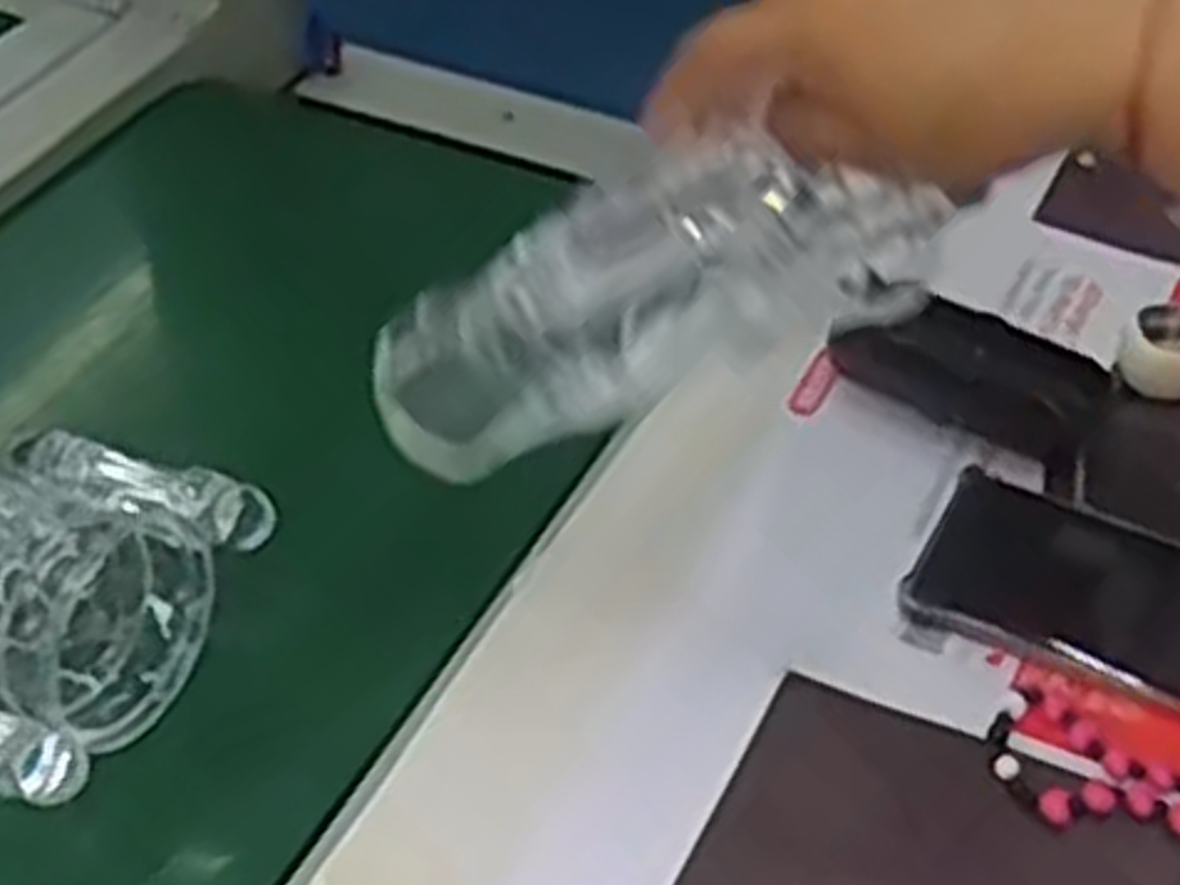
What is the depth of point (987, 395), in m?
0.65
